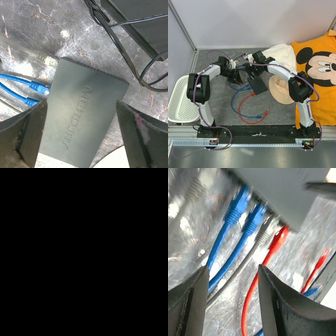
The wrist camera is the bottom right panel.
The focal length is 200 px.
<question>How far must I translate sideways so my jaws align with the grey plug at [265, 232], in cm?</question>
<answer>Right 3.3 cm</answer>
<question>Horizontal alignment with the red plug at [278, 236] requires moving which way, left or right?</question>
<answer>Right</answer>
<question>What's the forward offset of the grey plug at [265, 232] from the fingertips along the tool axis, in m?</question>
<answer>0.066 m</answer>
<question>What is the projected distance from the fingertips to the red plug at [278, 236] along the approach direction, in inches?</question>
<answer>3.1 in</answer>
